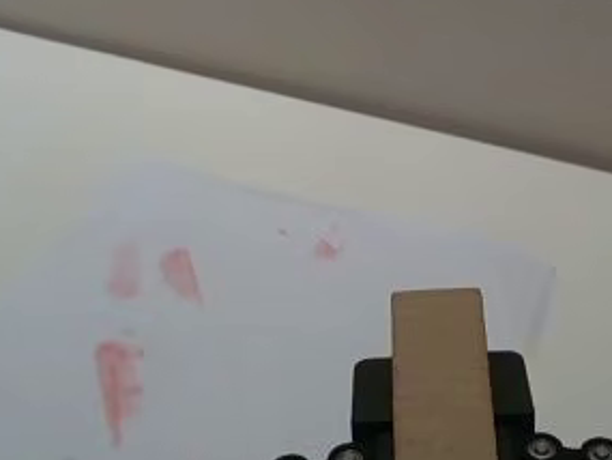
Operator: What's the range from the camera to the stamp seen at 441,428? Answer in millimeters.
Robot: Maybe 144 mm.
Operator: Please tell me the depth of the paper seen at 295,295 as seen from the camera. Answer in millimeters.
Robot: The camera is 343 mm from the paper seen at 295,295.
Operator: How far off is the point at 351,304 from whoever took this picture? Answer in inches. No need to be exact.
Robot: Somewhere near 13 in.
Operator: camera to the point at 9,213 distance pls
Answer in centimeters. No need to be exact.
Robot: About 38 cm.
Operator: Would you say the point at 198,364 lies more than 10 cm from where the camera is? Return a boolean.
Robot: true
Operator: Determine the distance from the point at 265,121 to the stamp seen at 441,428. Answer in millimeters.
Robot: I get 291 mm.
